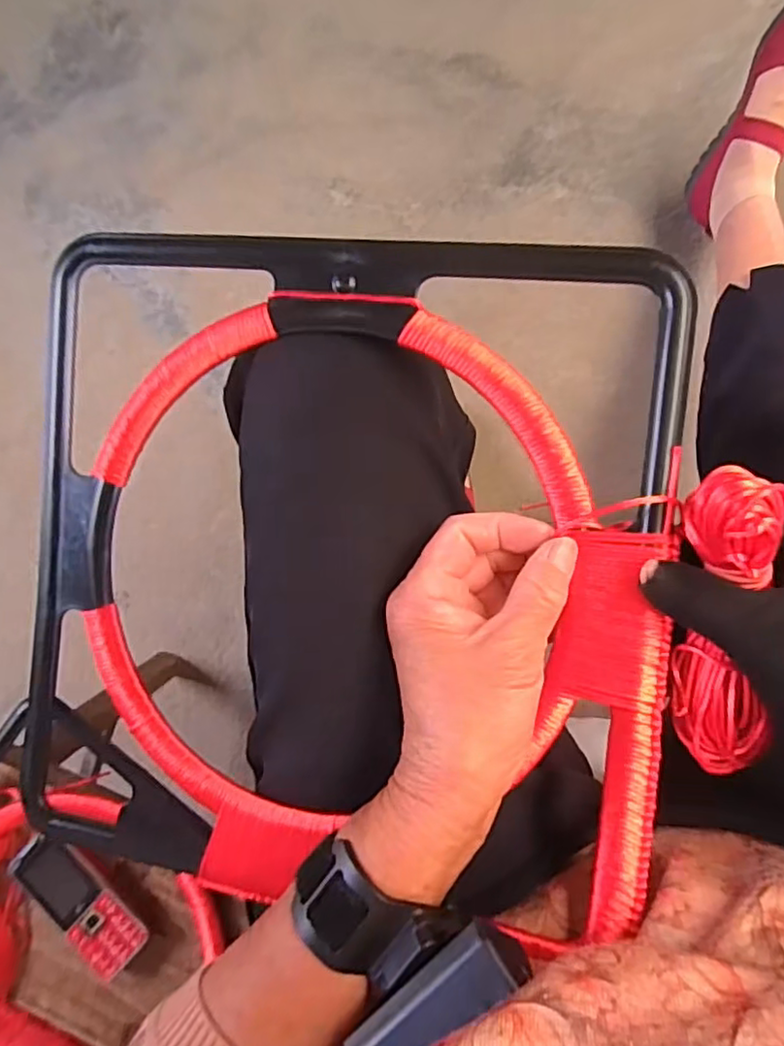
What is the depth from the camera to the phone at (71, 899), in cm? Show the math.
Edges: (28, 841), (132, 963)
Real size across the line of sight ≈ 13.4 cm
Size in pixels = sqrt((132 - 28)^2 + (963 - 841)^2) = 160 px
Focal length ≈ 620 px
Distance from the camera = focal length * real size / size in pixels = 620 * 13.4 / 160 = 51.9 cm
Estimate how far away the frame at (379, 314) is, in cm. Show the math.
Edges: (259, 237), (259, 903)
Real size across the line of sight ≈ 34.0 cm
Size in pixels = 903 - 237 = 666 px
Distance from the camera = focal length * real size / size in pixels = 620 * 34.0 / 666 = 31.7 cm
